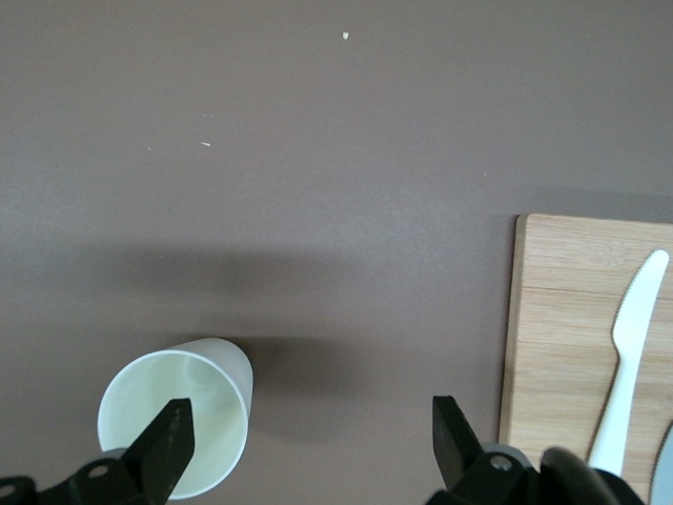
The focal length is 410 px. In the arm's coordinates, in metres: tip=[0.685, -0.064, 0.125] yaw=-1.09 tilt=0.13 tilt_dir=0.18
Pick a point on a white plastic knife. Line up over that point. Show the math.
White plastic knife: at (626, 368)
Going straight down, the gripper lands at: (315, 339)
Gap right in the image ~ 0.217 m
Gap up in the image ~ -0.023 m
Image right, in the arm's axes = (cos(yaw), sin(yaw)) = (cos(-1.09), sin(-1.09)) = (0.462, -0.887)
Image up, in the arm's axes = (-sin(yaw), cos(yaw)) = (0.887, 0.462)
Move = gap right * image right + gap up * image up = 0.217 * (0.462, -0.887) + (-0.023) * (0.887, 0.462) = (0.080, -0.203) m
New position = tip + move = (0.685, -0.064) + (0.080, -0.203) = (0.765, -0.267) m
Length of the move = sqrt(0.080**2 + (-0.203)**2) = 0.218 m
Lined up already (within 0.02 m)? 0.218 >= 0.02, so no
